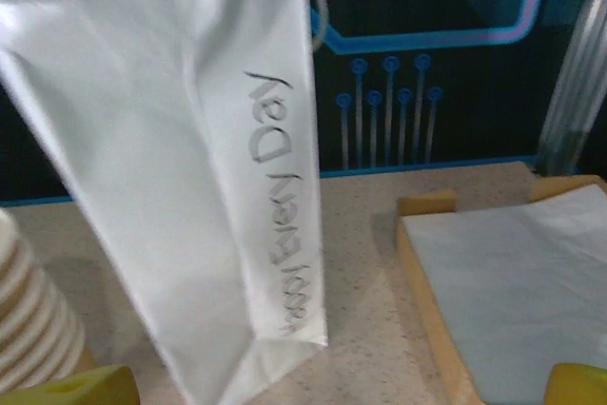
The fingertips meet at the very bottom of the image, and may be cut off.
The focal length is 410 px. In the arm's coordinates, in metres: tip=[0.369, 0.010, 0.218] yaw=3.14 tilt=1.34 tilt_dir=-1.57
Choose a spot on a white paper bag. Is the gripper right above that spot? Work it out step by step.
White paper bag: pixel (184, 167)
Going straight down, the gripper lands: below the image
Offset right in the image ≈ -0.064 m
Offset up in the image ≈ 0.103 m
Image right, in the arm's axes = (cos(yaw), sin(yaw)) = (cos(3.14), sin(3.14)) = (-1.000, 0.002)
Image up, in the arm's axes = (-sin(yaw), cos(yaw)) = (-0.002, -1.000)
Move = offset right × image right + offset up × image up = -0.064 × (-1.000, 0.002) + 0.103 × (-0.002, -1.000) = (0.064, -0.103) m
Goal = tip + move = (0.369, 0.010) + (0.064, -0.103) = (0.433, -0.093) m
Length of the move = √(0.064² + (-0.103)²) = 0.121 m
Lined up (within 0.02 m)? 0.121 ≥ 0.02, so no
